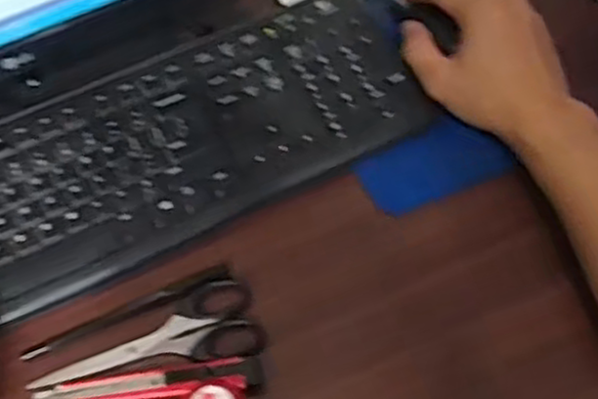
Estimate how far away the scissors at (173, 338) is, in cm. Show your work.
Edges: (25, 387), (264, 341)
Actual size across the line of sight ≈ 16.0 cm
Size in the image = √((264 - 25)² + (387 - 341)²) = 243 px
Focal length ≈ 730 px
Depth = focal length · actual size / size in the image = 730 · 16.0 / 243 = 48.1 cm
